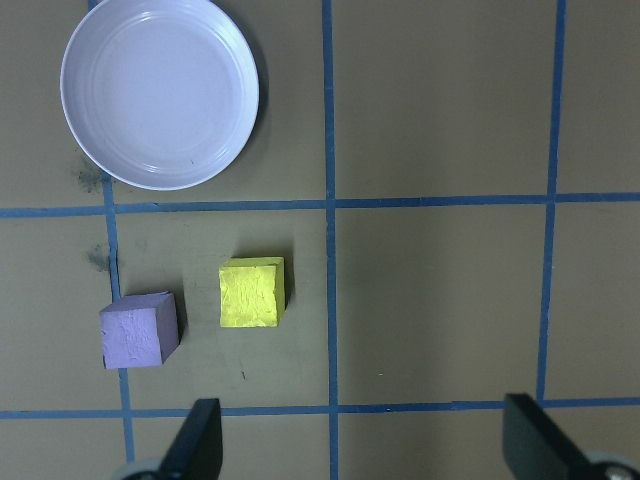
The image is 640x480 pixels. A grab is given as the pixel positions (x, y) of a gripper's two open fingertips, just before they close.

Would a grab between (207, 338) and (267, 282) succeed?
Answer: No

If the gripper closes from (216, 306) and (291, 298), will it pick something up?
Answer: Yes

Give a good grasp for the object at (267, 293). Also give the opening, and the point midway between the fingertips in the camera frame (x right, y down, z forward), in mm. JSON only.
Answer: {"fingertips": [[217, 289], [291, 289]], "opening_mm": 78, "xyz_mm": [-75, 55, 488]}

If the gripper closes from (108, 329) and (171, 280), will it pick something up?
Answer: No

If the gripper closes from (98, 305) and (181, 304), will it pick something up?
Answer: Yes

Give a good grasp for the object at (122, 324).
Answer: [[111, 298], [174, 356]]

